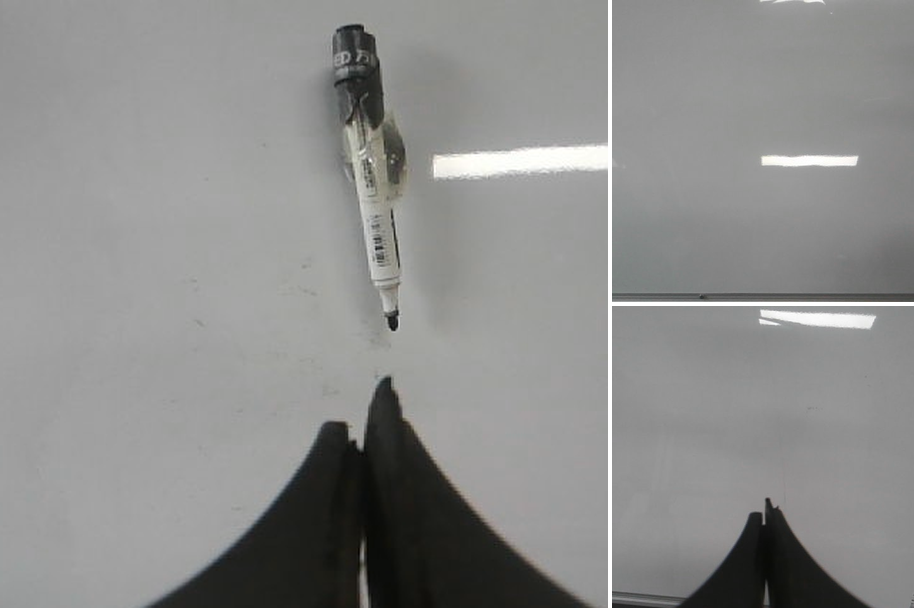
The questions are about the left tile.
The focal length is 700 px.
| shift to point the fingers at the marker @ <371, 177> | 0.4 cm right / 1.8 cm up |
| the marker @ <371, 177> ahead of fingertips along the tool axis | 22.1 cm |
